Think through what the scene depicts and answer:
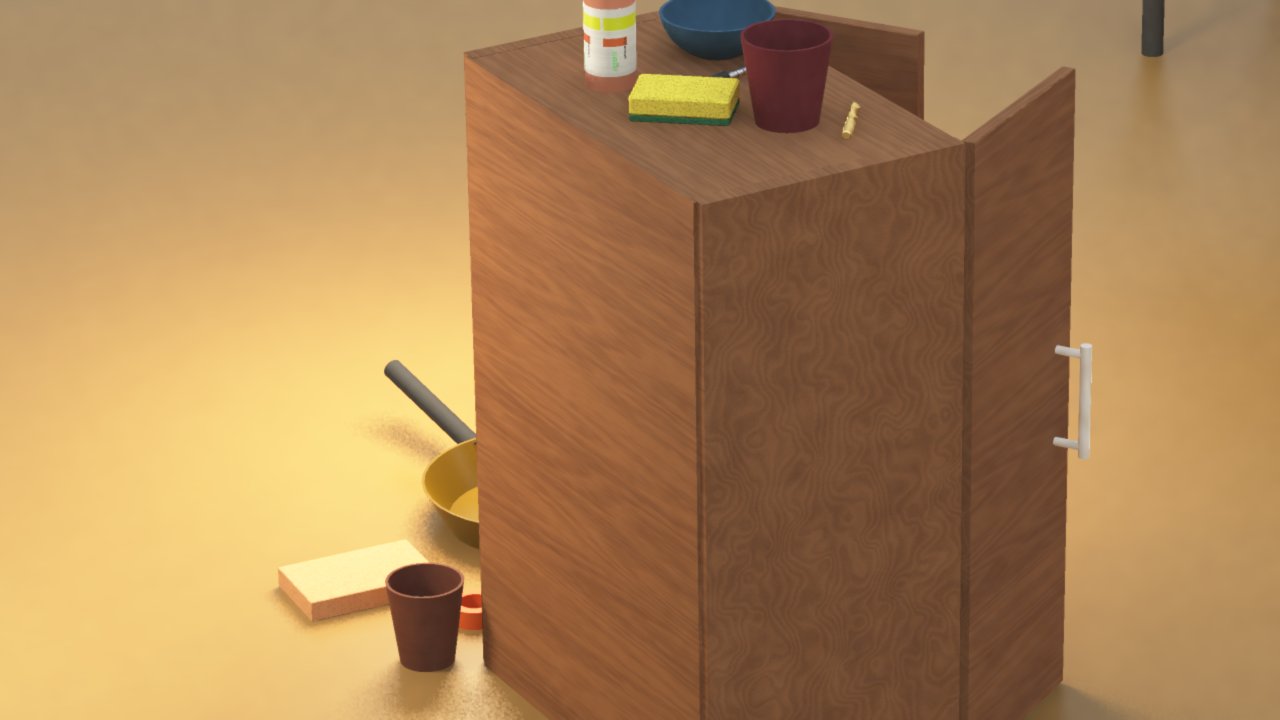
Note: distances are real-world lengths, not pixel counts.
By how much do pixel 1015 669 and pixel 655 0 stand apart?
6.749 feet

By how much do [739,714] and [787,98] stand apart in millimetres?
561

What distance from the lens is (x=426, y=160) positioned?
6154 mm

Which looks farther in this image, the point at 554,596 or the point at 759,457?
the point at 554,596

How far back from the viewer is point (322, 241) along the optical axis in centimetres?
592.6

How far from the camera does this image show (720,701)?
4.55m

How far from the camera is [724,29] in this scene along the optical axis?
15.453 ft

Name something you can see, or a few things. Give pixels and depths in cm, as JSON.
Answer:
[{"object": "bowl", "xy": [712, 24], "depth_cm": 471.2}]

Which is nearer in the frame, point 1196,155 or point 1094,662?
point 1094,662

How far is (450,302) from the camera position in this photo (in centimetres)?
575.6

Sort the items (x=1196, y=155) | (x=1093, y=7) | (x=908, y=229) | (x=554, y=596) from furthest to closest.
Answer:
(x=1093, y=7) > (x=1196, y=155) > (x=554, y=596) > (x=908, y=229)

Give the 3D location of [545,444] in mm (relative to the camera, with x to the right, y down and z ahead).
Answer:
(-88, 79, 4711)

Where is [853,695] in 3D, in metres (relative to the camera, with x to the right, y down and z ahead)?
(0.196, 0.307, 4.624)

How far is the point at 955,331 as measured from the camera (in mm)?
4532

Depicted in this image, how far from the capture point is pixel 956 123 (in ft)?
20.46

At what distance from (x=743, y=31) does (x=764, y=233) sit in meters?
0.21

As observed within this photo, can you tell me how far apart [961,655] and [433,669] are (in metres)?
0.56

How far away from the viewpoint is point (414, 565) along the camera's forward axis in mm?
4951
